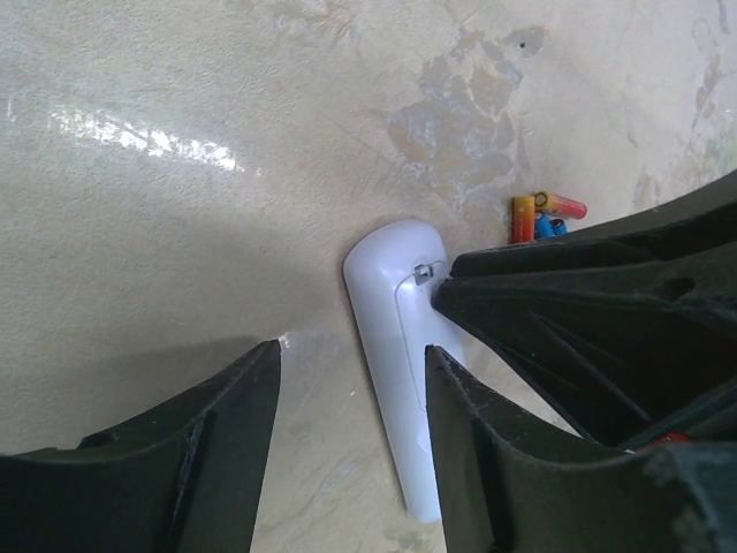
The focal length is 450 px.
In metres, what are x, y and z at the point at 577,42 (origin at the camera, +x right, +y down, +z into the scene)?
(0.112, -0.132, 0.247)

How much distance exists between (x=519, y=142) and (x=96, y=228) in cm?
19.3

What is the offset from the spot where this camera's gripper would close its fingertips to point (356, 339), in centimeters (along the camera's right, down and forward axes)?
(0.0, 0.0, 3.5)

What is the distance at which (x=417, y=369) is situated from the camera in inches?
7.07

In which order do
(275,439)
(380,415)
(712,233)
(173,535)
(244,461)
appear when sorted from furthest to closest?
1. (380,415)
2. (275,439)
3. (712,233)
4. (244,461)
5. (173,535)

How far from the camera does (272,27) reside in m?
0.142

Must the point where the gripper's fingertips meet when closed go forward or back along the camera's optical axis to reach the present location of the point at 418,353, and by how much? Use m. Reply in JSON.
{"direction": "forward", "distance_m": 0.029}

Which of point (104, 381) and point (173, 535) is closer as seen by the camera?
point (173, 535)

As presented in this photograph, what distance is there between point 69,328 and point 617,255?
0.540 feet

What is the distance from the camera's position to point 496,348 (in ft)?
0.544

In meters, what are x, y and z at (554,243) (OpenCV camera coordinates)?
(0.062, -0.013, 0.156)

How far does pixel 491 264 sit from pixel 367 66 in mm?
87

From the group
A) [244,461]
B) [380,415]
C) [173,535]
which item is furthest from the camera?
[380,415]

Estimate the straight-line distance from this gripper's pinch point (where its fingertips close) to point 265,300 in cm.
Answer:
3.6

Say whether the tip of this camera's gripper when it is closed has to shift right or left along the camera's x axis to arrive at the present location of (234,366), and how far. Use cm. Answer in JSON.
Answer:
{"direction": "left", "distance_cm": 2.9}

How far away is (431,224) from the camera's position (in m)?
0.199

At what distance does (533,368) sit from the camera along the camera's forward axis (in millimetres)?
159

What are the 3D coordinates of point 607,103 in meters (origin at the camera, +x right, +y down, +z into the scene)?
(0.144, -0.110, 0.277)

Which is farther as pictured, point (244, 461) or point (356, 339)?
point (356, 339)

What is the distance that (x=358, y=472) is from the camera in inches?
7.73

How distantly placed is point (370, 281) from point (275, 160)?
0.178ft

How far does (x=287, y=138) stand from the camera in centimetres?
15.1

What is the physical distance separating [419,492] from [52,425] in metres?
0.145

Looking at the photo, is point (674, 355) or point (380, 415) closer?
point (674, 355)

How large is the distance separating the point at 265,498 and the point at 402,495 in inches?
2.98

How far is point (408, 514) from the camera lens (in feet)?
0.725

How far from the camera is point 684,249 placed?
13.3cm
